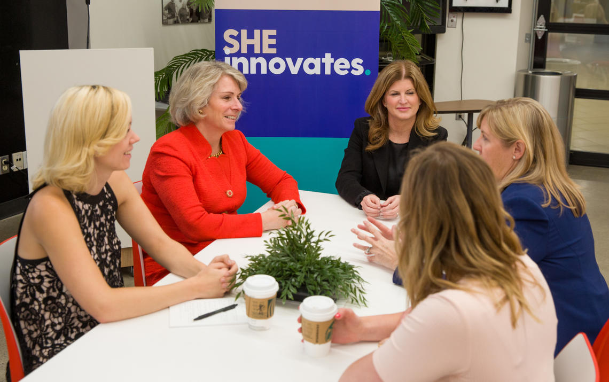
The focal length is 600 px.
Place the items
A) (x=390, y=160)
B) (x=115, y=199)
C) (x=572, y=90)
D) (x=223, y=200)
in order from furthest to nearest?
(x=572, y=90) → (x=390, y=160) → (x=223, y=200) → (x=115, y=199)

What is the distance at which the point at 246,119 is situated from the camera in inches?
144

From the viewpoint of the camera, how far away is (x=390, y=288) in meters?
1.82

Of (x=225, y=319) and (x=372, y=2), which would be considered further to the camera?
(x=372, y=2)

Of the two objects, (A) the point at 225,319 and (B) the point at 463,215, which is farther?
(A) the point at 225,319

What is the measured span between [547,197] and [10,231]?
3.91m

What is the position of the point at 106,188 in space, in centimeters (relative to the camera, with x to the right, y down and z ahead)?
(-63, -1, 188)

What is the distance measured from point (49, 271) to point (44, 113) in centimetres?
185

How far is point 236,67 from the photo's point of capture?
3514 millimetres

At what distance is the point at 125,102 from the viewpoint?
1.70 meters

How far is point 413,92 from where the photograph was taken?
2.96m

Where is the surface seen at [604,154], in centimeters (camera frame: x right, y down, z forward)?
(324, -39, 644)

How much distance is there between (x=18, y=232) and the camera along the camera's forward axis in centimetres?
164

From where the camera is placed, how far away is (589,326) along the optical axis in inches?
70.6

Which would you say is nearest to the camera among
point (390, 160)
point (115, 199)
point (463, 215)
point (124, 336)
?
point (463, 215)

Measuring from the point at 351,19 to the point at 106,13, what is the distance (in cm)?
200

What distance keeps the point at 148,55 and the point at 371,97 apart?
1.30m

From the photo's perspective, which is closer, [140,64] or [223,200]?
[223,200]

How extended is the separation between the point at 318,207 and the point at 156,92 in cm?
251

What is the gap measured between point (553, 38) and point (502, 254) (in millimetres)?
5989

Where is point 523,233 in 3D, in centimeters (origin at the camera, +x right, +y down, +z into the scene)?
(64, 12, 173)

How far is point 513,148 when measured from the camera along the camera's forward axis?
1902 millimetres

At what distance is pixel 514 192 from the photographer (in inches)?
70.6
